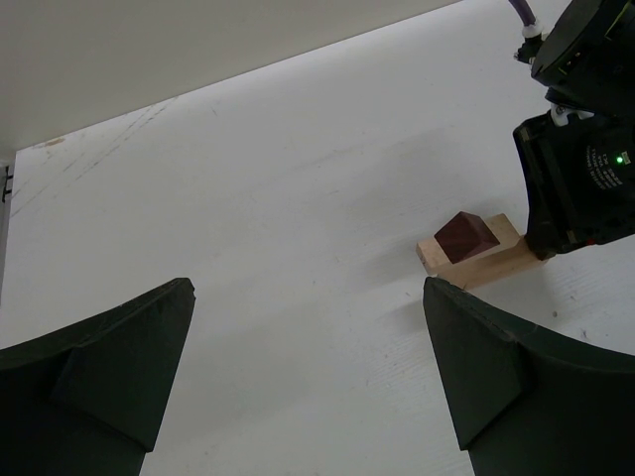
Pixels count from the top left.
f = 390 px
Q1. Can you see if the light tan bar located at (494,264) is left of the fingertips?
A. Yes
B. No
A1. B.

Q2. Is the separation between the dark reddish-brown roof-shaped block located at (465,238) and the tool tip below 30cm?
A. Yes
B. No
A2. A.

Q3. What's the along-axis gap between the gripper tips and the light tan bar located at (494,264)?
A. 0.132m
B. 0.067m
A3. A.

